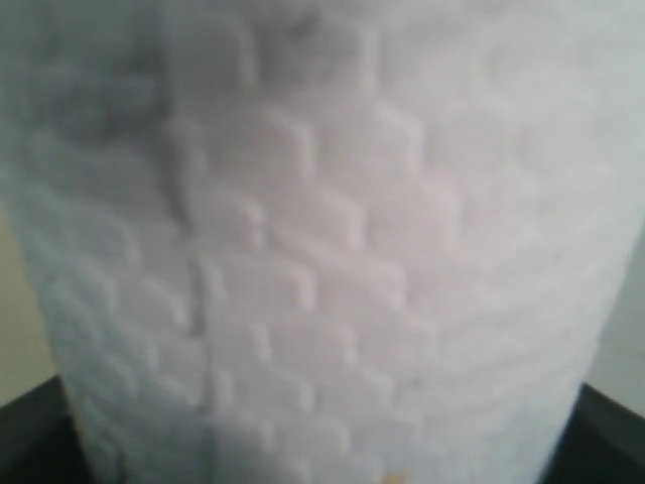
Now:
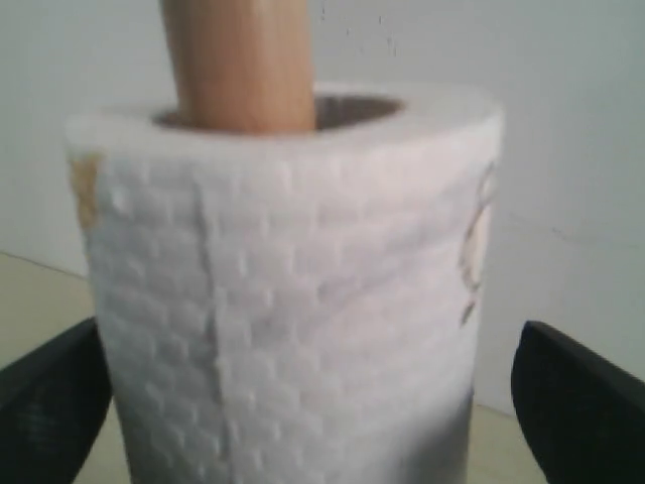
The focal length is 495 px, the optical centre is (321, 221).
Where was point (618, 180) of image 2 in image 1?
out of view
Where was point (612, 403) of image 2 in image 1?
on the gripper
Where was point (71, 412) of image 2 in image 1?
on the gripper
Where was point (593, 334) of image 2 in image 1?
out of view
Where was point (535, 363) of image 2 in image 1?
on the gripper
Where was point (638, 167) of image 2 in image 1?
out of view
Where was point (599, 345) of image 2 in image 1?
out of view
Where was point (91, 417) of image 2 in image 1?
on the gripper
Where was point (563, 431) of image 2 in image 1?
on the gripper
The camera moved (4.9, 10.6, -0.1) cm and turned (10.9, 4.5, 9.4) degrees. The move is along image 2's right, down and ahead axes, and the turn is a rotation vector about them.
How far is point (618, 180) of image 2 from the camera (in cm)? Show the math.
Same point in image 1: out of view, so can't triangulate
Depth ≈ 28.1 cm
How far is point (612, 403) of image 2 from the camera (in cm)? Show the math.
Same point in image 1: it moves with the camera, so can't triangulate
Depth ≈ 8.6 cm
